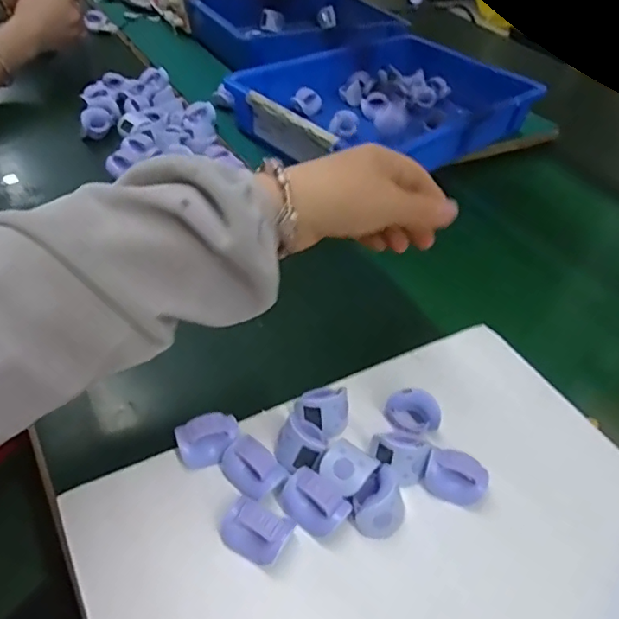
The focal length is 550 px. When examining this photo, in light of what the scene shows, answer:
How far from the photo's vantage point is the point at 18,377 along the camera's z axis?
24.9 cm

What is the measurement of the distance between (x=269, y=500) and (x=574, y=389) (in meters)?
1.387

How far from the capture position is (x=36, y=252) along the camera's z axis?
0.817 ft

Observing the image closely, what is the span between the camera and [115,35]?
883 millimetres

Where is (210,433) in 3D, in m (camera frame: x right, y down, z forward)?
(-0.065, 0.082, 0.362)

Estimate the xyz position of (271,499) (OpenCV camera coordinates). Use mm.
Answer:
(-25, 123, 355)

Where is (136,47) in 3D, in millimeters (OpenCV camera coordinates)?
(-282, -427, 891)

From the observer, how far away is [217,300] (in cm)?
31.4

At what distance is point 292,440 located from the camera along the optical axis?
0.371m

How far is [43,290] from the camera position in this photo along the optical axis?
244mm

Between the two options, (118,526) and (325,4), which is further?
(325,4)

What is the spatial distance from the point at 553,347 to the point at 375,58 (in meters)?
1.086

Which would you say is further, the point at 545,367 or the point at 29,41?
the point at 545,367

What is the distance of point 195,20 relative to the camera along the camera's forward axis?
2.850 feet

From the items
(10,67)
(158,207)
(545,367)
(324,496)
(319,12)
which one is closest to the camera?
(158,207)

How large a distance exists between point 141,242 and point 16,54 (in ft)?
1.972

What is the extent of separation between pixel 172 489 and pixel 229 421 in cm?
6.0

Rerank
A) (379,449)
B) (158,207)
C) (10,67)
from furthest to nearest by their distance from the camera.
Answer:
(10,67)
(379,449)
(158,207)

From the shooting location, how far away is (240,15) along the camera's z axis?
920 mm

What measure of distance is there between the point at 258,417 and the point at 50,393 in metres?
0.163

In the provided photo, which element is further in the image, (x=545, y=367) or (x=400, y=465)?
(x=545, y=367)

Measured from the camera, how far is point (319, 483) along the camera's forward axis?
13.54 inches

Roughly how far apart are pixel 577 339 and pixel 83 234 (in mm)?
1535
